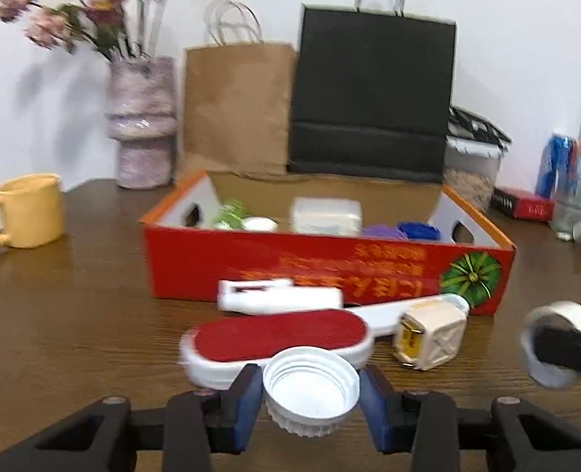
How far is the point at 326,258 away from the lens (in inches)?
13.27

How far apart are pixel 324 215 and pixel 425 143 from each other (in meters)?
0.256

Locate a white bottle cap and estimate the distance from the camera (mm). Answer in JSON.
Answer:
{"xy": [311, 394], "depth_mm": 135}

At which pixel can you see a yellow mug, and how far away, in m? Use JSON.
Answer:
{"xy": [23, 219], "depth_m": 0.447}

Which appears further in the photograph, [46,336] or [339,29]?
[339,29]

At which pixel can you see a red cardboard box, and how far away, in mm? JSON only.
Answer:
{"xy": [326, 272], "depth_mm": 341}

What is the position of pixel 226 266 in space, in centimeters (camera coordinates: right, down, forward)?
(-5.3, 2.5, 34.4)

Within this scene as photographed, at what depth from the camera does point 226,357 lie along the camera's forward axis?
246 millimetres

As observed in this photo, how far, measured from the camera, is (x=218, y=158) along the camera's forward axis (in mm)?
723

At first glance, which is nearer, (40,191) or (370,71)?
(40,191)

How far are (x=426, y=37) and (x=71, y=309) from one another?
60.9 cm

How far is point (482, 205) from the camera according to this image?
66.9 cm

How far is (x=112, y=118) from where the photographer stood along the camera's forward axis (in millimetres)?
672

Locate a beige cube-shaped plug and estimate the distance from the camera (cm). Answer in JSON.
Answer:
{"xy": [432, 344], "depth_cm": 27.4}

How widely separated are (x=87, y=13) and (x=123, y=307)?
1.601ft

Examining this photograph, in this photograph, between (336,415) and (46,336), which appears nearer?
(336,415)

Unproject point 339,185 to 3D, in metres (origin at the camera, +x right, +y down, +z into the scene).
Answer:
(0.064, -0.067, 0.546)

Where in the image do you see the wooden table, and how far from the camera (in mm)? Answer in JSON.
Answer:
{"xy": [9, 319], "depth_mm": 314}

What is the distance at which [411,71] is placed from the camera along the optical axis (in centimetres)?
60.1

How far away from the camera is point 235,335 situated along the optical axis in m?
0.270

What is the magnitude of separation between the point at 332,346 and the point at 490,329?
16.7 centimetres

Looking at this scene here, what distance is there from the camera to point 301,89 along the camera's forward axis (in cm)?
63.5

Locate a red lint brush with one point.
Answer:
(276, 344)
